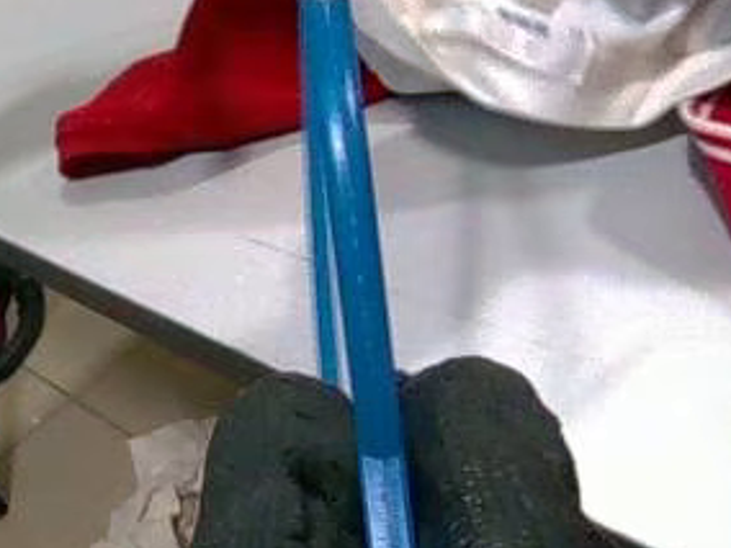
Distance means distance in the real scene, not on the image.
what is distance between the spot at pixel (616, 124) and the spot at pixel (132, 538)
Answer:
983 mm
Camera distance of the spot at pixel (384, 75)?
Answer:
360 mm
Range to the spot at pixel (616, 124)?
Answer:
301 mm
